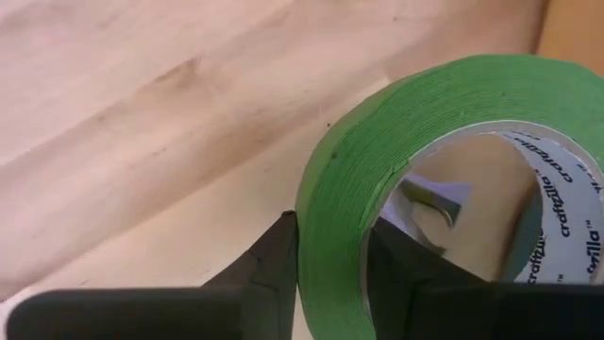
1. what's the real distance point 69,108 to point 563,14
23.6 centimeters
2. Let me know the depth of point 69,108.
12.3 centimeters
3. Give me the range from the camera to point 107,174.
12.9 centimeters
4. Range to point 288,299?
7.6 centimeters
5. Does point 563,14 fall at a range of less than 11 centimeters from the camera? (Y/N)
N
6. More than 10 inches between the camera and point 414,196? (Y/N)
N
